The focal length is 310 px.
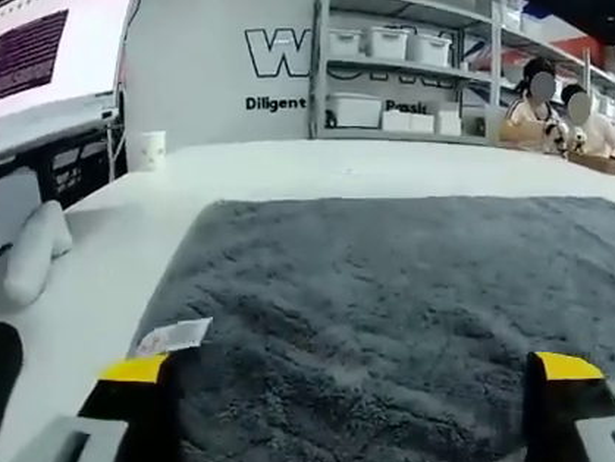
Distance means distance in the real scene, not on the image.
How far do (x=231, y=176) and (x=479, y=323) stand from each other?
1.497ft

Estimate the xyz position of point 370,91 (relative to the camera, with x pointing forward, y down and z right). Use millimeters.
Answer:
(2646, -1302, 562)

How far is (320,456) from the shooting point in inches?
3.54

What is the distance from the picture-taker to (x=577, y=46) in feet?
8.530

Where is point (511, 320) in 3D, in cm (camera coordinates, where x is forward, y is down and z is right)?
(14.9, 5.5, 11.8)

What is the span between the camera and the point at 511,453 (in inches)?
2.95

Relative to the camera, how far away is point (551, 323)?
0.139m

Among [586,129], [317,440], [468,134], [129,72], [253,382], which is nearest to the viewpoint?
[317,440]

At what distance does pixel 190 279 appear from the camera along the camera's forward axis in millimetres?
204

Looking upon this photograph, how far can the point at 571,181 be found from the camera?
22.75 inches

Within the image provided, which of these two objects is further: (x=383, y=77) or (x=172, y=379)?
(x=383, y=77)

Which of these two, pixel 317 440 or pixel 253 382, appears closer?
pixel 317 440

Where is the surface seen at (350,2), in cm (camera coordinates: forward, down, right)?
(200.9, -186.1, 28.2)

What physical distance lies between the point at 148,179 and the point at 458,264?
545 millimetres

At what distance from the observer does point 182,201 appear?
1.277 ft

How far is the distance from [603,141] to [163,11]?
375.1 cm

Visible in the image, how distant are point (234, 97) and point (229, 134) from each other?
13.08 inches

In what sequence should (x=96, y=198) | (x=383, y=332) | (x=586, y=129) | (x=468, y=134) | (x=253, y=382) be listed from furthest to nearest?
(x=468, y=134), (x=586, y=129), (x=96, y=198), (x=383, y=332), (x=253, y=382)

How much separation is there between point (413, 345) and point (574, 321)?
113 millimetres

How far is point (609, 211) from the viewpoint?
335 millimetres

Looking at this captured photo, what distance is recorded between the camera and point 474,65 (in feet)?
8.373

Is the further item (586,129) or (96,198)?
(586,129)

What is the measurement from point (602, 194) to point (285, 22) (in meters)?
2.710
